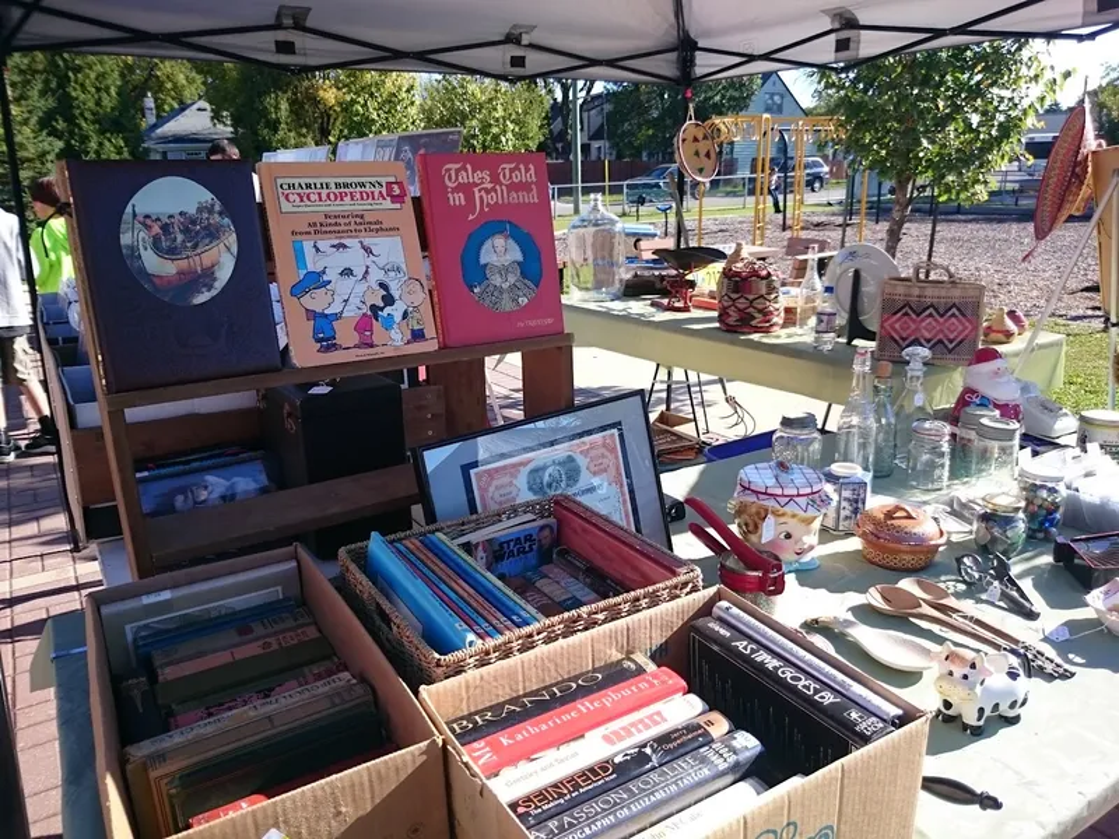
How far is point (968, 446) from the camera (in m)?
2.014
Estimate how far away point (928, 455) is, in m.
1.971
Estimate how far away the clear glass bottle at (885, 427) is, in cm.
207.2
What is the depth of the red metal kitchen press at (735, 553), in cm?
130.9
